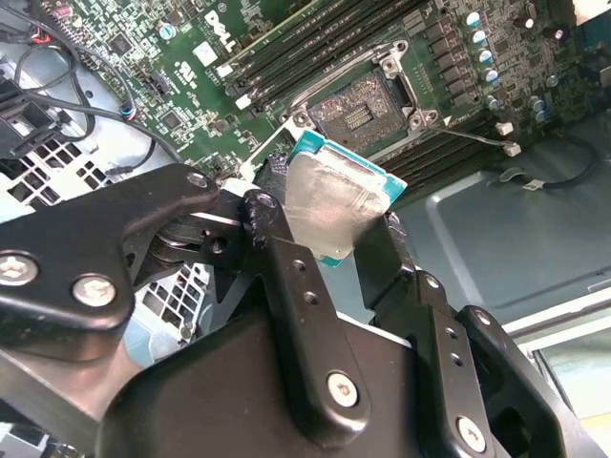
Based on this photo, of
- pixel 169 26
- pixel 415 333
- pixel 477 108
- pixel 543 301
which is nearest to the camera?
pixel 415 333

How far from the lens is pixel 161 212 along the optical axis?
87 mm

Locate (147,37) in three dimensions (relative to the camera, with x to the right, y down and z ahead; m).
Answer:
(-0.105, -0.128, 0.253)

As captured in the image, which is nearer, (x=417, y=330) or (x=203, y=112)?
(x=417, y=330)

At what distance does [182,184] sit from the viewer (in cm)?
9.9

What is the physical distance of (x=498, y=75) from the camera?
263 mm

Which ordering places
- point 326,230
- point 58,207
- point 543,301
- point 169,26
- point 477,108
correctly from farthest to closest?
point 477,108 → point 169,26 → point 543,301 → point 326,230 → point 58,207

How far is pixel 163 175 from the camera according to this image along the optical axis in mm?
99

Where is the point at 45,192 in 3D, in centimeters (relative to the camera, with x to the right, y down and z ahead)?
(-18.1, -2.5, 26.2)

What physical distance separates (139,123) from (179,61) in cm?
5.8

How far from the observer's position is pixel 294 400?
2.43 inches

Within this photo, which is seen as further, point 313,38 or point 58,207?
point 313,38

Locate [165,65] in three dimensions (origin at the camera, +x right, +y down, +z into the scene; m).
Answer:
(-0.097, -0.113, 0.263)

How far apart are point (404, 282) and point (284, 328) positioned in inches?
2.45

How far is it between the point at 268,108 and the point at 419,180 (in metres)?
0.135

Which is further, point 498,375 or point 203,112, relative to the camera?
point 203,112

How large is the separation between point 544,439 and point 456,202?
0.240 m

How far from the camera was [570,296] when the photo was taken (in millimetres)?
196

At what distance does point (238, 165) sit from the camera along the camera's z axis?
0.307m

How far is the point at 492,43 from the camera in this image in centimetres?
25.1

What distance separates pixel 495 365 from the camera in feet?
0.326

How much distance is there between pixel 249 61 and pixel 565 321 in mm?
241

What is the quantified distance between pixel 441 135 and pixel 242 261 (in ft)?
0.756
